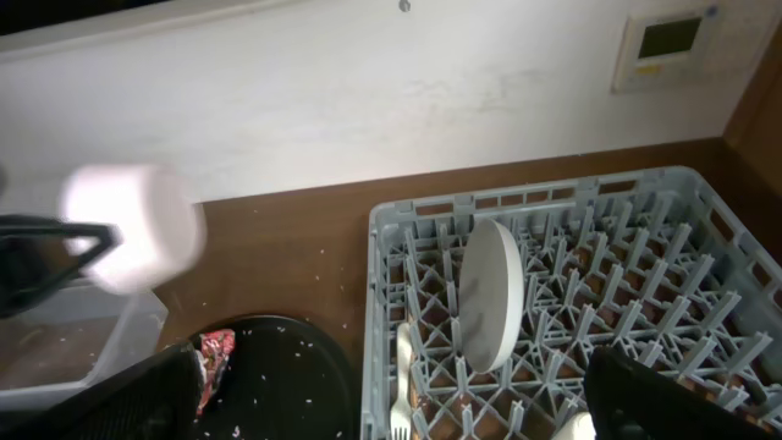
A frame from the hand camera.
### which direction should the robot hand go, and how much, to face the white fork straight on
I need it in centimetres.
Jog 1.4 cm to the right and 34.8 cm down.

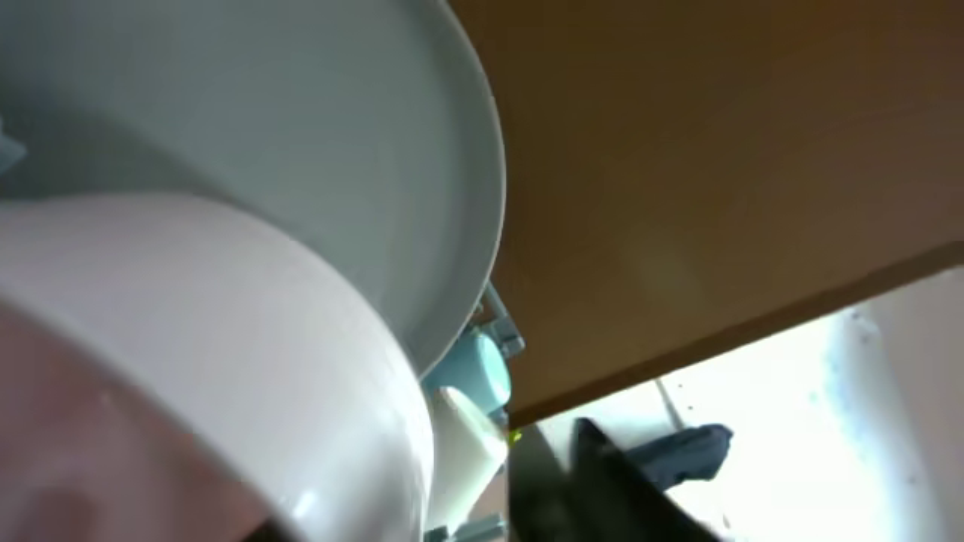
### which direction should the robot hand go, and how much, to face the plate at (295, 107) straight on
I need it in centimetres.
Jog 6.0 cm to the left and 5.1 cm up.

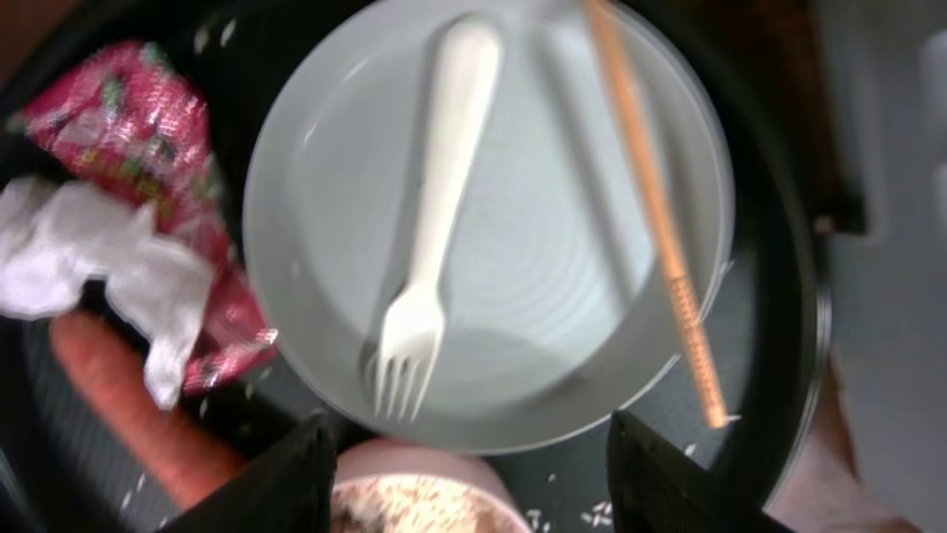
### which direction should the robot hand go, and how much, to face the white tissue straight on
I need it in centimetres.
Jog 14.2 cm to the left and 0.7 cm up.

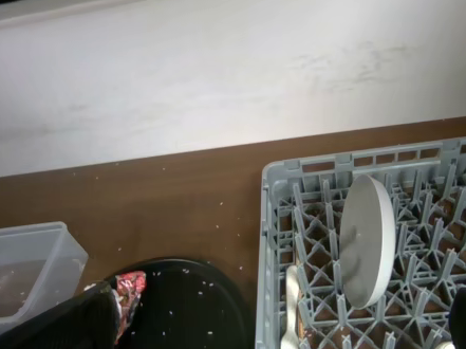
### which direction should the robot hand go, and how much, to face the white fork straight on
I need it in centimetres.
Jog 1.4 cm to the right and 34.4 cm down.

